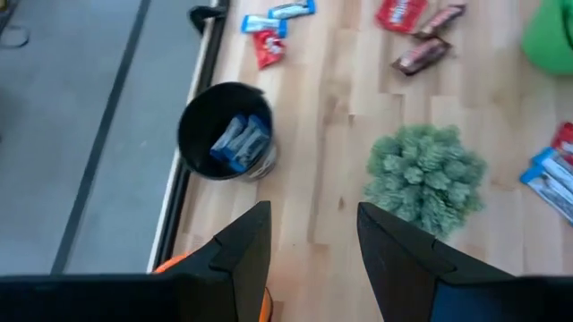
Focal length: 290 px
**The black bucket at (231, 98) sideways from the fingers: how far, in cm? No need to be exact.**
Left by 10 centimeters.

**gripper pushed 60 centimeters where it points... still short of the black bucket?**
No.

